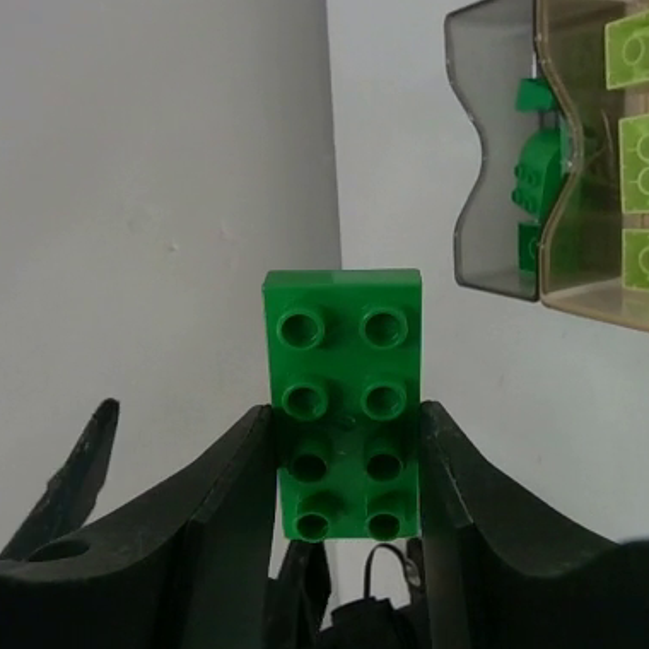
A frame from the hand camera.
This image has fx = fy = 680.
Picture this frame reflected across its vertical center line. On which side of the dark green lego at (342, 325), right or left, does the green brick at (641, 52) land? left
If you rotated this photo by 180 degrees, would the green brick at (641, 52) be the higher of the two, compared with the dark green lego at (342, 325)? no
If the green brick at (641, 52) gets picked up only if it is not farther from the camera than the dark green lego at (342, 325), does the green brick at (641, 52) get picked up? no
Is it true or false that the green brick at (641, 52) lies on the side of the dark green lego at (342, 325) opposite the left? true
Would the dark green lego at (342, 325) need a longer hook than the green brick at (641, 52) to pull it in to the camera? no
